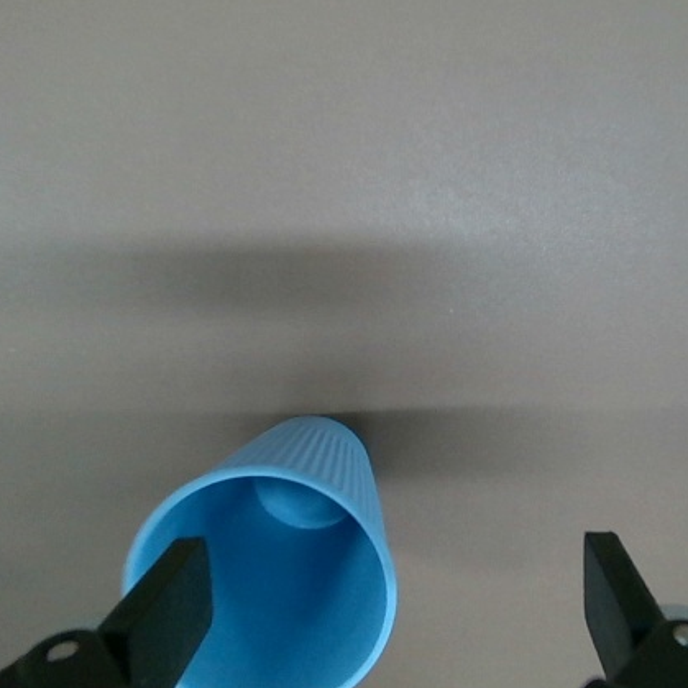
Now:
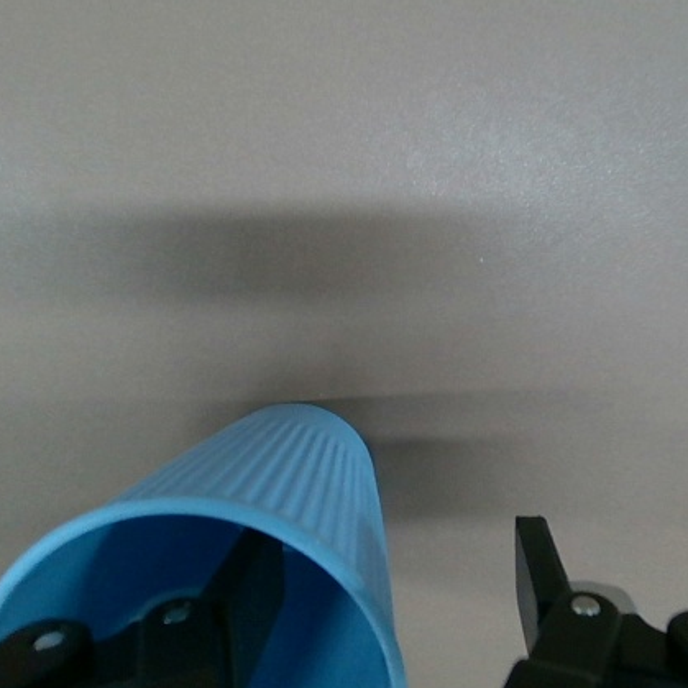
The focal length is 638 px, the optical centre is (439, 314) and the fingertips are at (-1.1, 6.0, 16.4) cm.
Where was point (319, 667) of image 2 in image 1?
[336, 596]
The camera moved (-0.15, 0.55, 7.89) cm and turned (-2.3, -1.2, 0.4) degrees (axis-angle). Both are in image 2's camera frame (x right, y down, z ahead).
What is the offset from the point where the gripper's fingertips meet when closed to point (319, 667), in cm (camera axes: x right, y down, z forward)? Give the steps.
Same point in image 1: (336, 596)
Lens distortion: small
With the camera's turn undone = (336, 596) rotated by (2.3, 1.2, -0.4) degrees = (353, 566)
Parallax in y = 566 - 667 = -101 px
Pixels from centre = 566 - 314 = 252 px
Depth = (focal length * move down - pixels from centre * move ahead) / parallax = (638 * 0.55 - 252 * 7.89) / (-101) = (350.9 - 1988.28) / (-101) = -1637.38 / (-101) = 16.2 cm
Right of the camera = (x - centre x) * depth / focal length = (319 - 439) * 16.2 / 638 = -3.0 cm
Down from the camera = (y - centre y) * depth / focal length = (667 - 314) * 16.2 / 638 = 9.0 cm
From the fingertips = (right, down, depth) - fingertips = (-3.0, 9.0, 16.2) - (-1.1, 6.0, 16.4) = (-1.9, 3.0, -0.2) cm
Would the fingertips close on that exact spot? no
